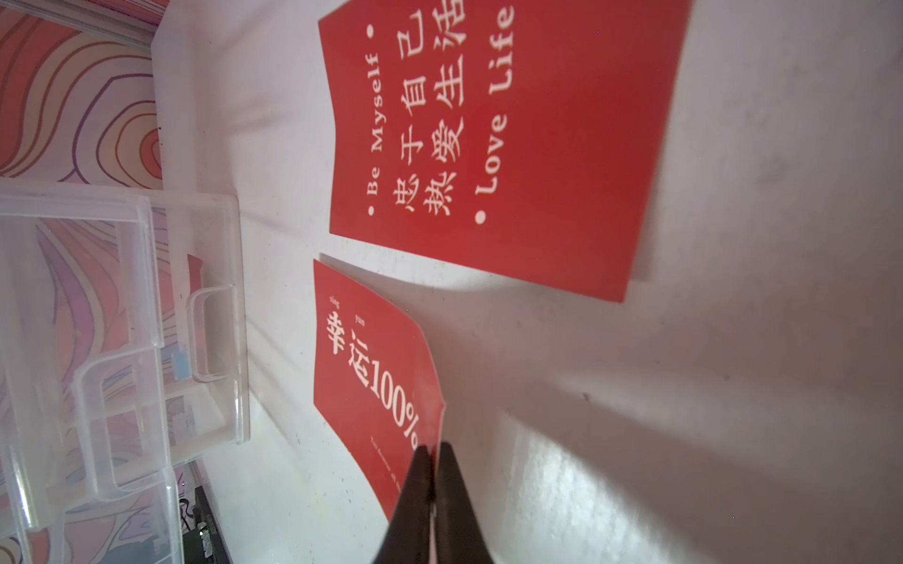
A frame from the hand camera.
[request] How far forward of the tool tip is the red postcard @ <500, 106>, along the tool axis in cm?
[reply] 4.9
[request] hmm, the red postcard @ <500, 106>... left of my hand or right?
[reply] right
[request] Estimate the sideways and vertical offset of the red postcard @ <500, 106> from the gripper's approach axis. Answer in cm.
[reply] 1.9 to the right; 8.9 up
